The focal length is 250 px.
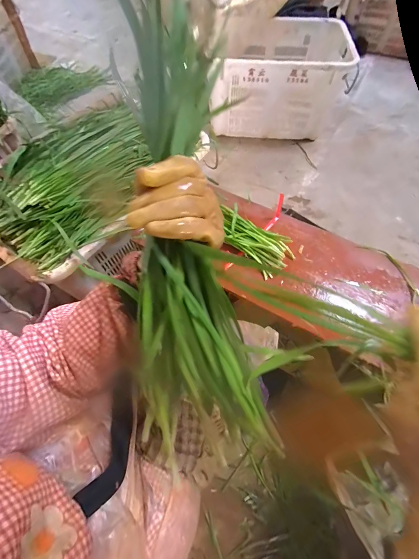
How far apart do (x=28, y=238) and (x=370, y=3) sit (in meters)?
2.64

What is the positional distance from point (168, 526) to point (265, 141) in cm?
156.0

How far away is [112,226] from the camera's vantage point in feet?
2.10

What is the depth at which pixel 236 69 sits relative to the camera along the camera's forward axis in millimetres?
1099

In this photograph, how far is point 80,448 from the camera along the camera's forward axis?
1.034 feet

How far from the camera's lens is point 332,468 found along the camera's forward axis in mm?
519

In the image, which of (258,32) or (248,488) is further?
(258,32)

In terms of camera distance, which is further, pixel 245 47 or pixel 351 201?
pixel 245 47

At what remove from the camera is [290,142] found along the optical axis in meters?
1.39

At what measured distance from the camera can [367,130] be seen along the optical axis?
1.45 meters

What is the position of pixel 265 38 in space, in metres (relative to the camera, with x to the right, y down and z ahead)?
(0.301, -1.295, 1.331)

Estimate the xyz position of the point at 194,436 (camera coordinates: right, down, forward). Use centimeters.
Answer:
(-2.2, 23.0, 36.2)

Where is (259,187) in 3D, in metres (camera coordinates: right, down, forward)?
(0.253, -0.463, 1.246)

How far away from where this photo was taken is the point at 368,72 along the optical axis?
182.3 centimetres

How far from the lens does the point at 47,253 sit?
634 mm

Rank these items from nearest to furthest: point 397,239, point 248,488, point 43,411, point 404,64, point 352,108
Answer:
point 43,411
point 248,488
point 397,239
point 352,108
point 404,64

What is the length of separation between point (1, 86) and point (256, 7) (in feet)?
4.32

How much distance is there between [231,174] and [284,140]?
0.41 m

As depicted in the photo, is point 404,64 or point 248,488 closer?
point 248,488

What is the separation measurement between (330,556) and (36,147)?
4.559ft

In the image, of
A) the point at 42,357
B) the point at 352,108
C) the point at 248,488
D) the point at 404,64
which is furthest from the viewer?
the point at 404,64

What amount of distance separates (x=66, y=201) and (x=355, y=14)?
249.3 cm

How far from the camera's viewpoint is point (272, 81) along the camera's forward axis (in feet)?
3.75
